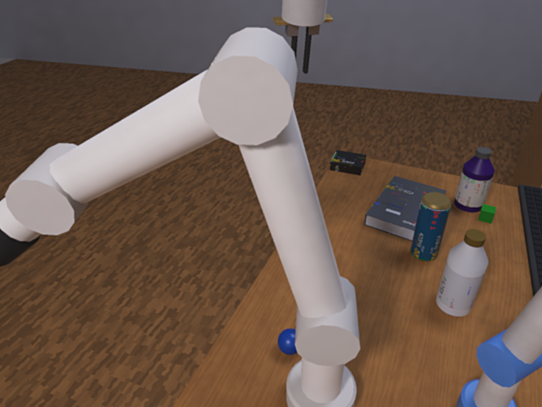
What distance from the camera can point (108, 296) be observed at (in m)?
2.033

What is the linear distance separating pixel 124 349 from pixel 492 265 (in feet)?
4.793

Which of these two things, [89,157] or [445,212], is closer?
[89,157]

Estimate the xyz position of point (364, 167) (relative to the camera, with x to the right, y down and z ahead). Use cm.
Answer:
(24.6, -9.4, 116.1)

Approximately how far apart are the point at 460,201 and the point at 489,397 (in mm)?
523

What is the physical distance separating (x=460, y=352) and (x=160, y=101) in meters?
0.596

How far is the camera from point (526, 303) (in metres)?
0.778

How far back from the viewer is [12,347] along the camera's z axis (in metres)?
1.814

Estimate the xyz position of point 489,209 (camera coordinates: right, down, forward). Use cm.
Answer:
(47.4, 1.4, 95.8)

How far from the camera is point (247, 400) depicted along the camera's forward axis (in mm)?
640

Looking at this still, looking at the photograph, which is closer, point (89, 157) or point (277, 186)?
point (277, 186)

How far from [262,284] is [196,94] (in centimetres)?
51.5

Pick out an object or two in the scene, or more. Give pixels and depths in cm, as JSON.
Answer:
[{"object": "box", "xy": [347, 162], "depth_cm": 113.2}, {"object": "cube", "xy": [487, 213], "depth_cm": 95.4}, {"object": "can", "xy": [430, 226], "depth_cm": 81.6}, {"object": "ball", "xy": [287, 341], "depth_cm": 67.9}]

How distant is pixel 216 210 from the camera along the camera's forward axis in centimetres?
255.5

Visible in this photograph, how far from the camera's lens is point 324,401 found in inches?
23.46

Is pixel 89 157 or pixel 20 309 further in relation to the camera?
pixel 20 309

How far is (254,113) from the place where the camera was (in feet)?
1.150

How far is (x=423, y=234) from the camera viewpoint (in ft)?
2.731
